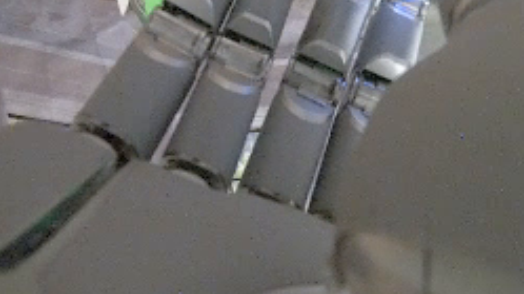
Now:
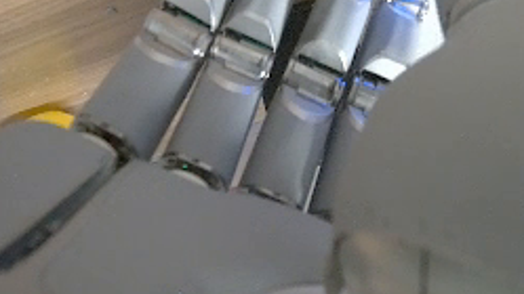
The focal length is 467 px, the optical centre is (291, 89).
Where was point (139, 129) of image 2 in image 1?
on the gripper
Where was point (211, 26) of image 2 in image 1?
moved
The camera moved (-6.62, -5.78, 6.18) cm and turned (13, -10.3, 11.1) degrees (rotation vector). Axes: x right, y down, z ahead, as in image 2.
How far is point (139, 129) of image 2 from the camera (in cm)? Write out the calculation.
Match in image 1: it moves with the camera, so can't triangulate
Depth by eye: about 9.0 cm
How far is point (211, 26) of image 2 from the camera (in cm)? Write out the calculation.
Match in image 1: it moved, so can't triangulate
Depth by eye: about 10.8 cm
